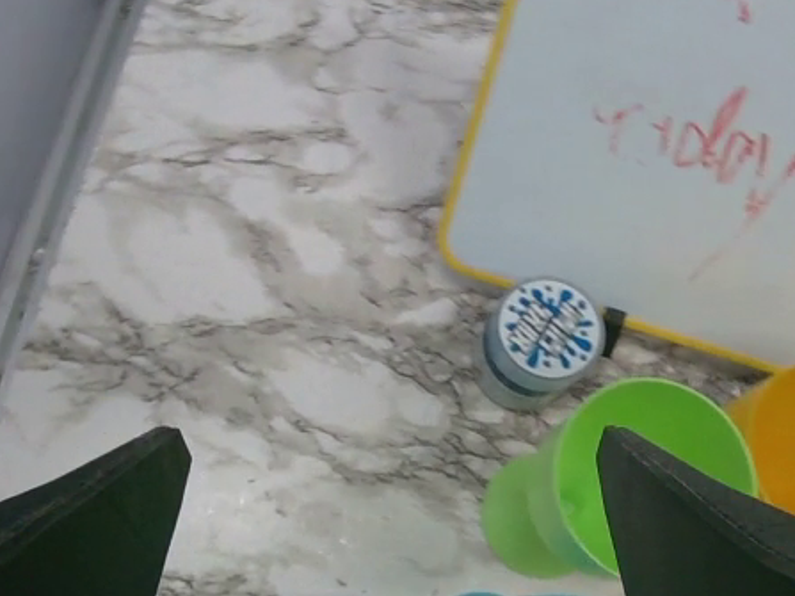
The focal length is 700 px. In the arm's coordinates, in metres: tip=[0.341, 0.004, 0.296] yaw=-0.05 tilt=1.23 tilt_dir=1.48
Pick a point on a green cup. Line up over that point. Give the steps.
Green cup: at (543, 511)
Where the gripper would land: (353, 550)
Offset right in the picture: about 0.075 m
Offset up in the picture: about 0.006 m
Picture right, in the arm's axes = (cos(yaw), sin(yaw)) = (cos(-0.05), sin(-0.05)) = (0.999, -0.050)
Picture up, in the arm's axes = (-sin(yaw), cos(yaw)) = (0.050, 0.999)
Move = offset right * picture right + offset up * picture up = 0.075 * (0.999, -0.050) + 0.006 * (0.050, 0.999) = (0.075, 0.002) m
Target = tip + move = (0.341, 0.004) + (0.075, 0.002) = (0.416, 0.006) m
Distance to move = sqrt(0.075^2 + 0.002^2) = 0.075 m
Lined up before moving (within 0.02 m)? 0.075 >= 0.02, so no
